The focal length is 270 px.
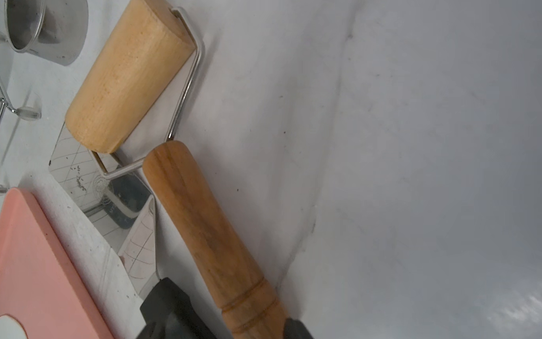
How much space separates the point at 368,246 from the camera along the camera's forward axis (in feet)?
0.41

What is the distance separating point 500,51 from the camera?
11.2 centimetres

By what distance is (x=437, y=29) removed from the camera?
4.66 inches

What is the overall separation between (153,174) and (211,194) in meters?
0.03

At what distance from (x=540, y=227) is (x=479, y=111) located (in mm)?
41

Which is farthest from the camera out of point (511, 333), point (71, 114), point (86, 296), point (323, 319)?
point (86, 296)

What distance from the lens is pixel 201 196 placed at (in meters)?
0.13

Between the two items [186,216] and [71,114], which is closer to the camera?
[186,216]

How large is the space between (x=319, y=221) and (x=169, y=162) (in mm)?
80

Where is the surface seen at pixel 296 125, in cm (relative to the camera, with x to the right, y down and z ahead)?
(1.1, -2.0, 13.8)

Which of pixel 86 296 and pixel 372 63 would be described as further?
pixel 86 296

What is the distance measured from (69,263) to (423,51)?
29.0 centimetres

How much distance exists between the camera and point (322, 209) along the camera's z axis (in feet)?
0.43

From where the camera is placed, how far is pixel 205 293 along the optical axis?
6.22 inches

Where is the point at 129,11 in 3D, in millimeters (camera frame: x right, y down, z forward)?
(-75, -78, 134)

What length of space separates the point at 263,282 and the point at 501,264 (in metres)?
0.09

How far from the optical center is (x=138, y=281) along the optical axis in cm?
17.2

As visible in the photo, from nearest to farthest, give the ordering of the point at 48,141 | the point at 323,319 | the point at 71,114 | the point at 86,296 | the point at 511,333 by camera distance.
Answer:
the point at 511,333 → the point at 323,319 → the point at 71,114 → the point at 86,296 → the point at 48,141

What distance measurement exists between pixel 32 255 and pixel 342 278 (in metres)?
0.32

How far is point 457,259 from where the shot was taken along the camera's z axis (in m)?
0.11

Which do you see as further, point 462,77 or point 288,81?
point 288,81

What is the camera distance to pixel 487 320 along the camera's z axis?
0.11 meters

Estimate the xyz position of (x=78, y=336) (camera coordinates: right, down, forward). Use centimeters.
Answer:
(-17.9, 14.5, 21.2)
